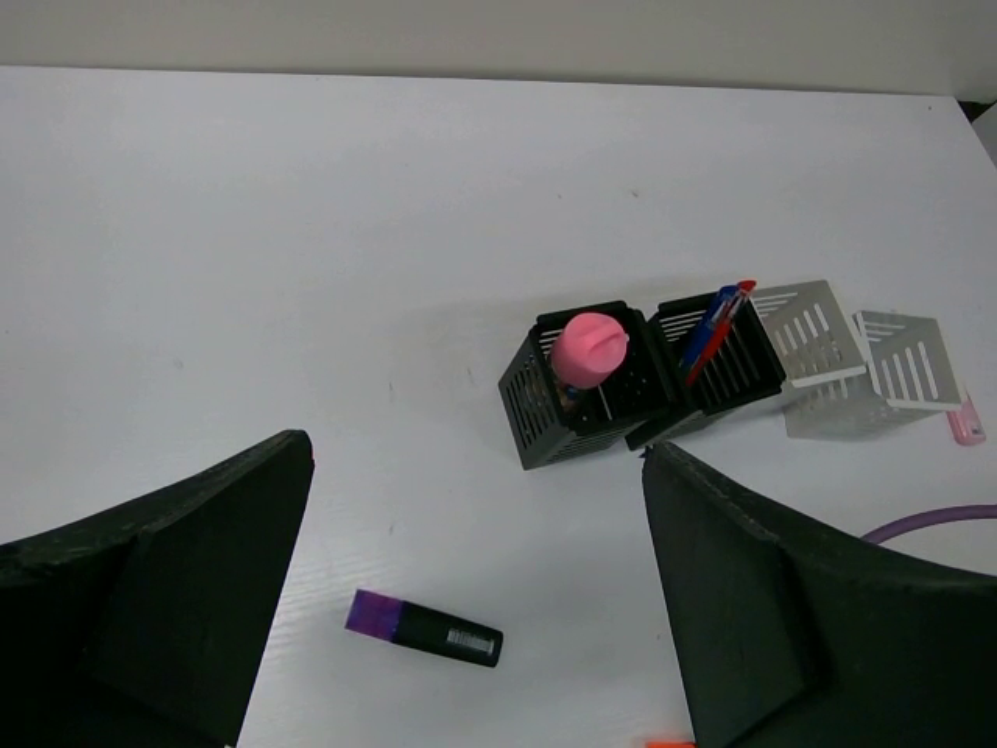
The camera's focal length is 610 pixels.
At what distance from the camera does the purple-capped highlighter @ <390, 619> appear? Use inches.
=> The distance from the camera to the purple-capped highlighter @ <390, 619> is 16in.
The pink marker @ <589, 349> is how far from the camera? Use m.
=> The pink marker @ <589, 349> appears at a camera distance of 0.37m.
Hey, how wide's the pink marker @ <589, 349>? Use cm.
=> From the image, the width of the pink marker @ <589, 349> is estimated at 5cm.
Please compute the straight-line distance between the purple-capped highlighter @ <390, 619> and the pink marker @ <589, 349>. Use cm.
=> The direct distance between the purple-capped highlighter @ <390, 619> and the pink marker @ <589, 349> works out to 21cm.
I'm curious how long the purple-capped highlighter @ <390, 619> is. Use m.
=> The longest measurement of the purple-capped highlighter @ <390, 619> is around 0.10m.
